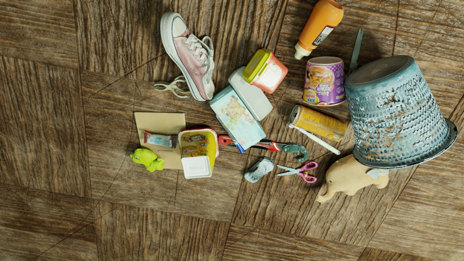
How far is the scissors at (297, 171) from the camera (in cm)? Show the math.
Opposite edges: (276, 165), (318, 165)
Real span parallel to the image plane ≈ 12.7 cm
Span in the image = 318 - 276 = 42 px
Focal length ≈ 330 px
Depth = focal length · real span / span in the image = 330 · 12.7 / 42 = 99.8 cm
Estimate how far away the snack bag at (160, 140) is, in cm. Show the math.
Opposite edges: (144, 136), (177, 141)
Real span parallel to the image plane ≈ 9.9 cm
Span in the image = √((177 - 144)² + (141 - 136)²) = 33 px
Depth = focal length · real span / span in the image = 330 · 9.9 / 33 = 99.0 cm
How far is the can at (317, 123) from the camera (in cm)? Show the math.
Opposite edges: (291, 112), (345, 133)
Real span parallel to the image plane ≈ 15.6 cm
Span in the image = √((345 - 291)² + (133 - 112)²) = 58 px
Depth = focal length · real span / span in the image = 330 · 15.6 / 58 = 88.8 cm
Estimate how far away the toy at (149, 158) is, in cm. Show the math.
Opposite edges: (134, 151), (163, 169)
Real span parallel to the image plane ≈ 10.4 cm
Span in the image = √((163 - 134)² + (169 - 151)²) = 34 px
Depth = focal length · real span / span in the image = 330 · 10.4 / 34 = 100.9 cm
